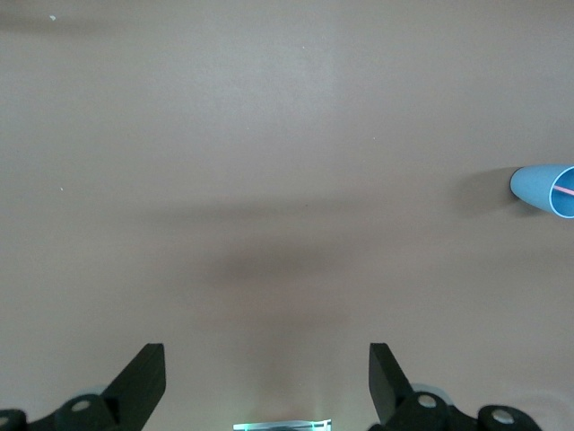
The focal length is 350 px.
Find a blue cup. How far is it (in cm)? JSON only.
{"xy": [545, 189], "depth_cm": 51.7}
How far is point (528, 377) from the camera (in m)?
0.704
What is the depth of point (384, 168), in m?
0.575
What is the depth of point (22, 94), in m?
0.513
